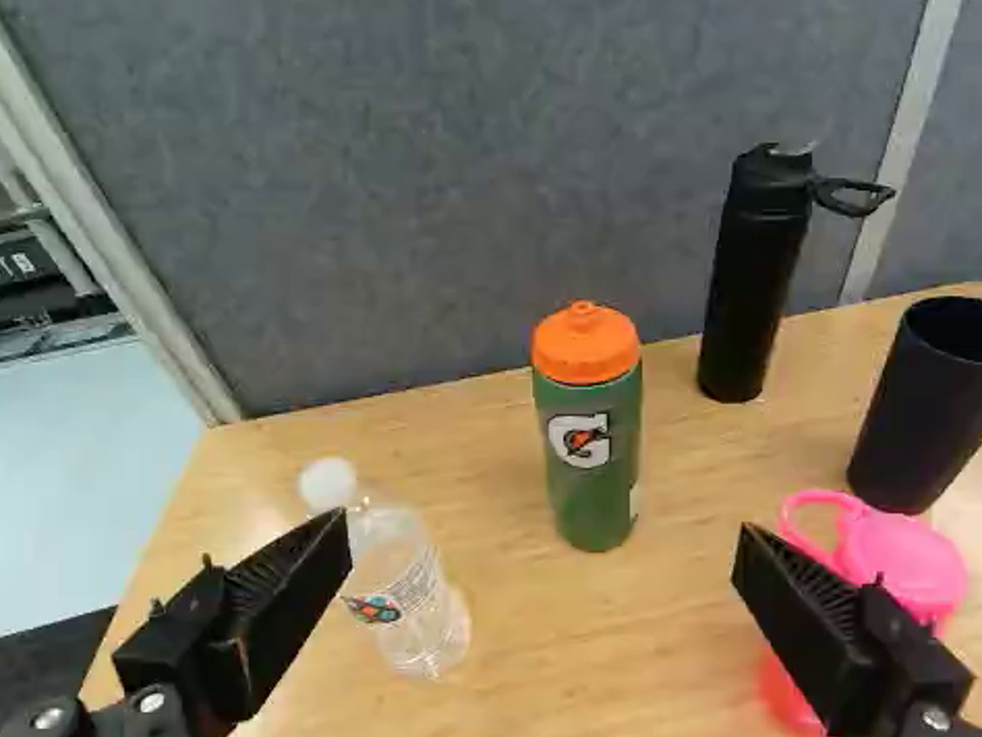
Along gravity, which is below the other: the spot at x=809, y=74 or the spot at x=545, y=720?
The spot at x=545, y=720

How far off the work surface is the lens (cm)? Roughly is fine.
Approximately 37 cm

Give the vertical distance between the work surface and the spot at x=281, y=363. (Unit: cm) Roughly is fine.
Approximately 6 cm

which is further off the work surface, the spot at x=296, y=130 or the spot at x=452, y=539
The spot at x=296, y=130

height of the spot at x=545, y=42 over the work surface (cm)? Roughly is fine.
Approximately 33 cm

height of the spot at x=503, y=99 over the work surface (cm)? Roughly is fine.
Approximately 29 cm

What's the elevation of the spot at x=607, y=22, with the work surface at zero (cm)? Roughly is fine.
Approximately 34 cm

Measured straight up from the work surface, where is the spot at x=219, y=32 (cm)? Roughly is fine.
Approximately 37 cm

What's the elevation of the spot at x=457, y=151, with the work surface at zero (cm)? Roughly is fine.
Approximately 25 cm

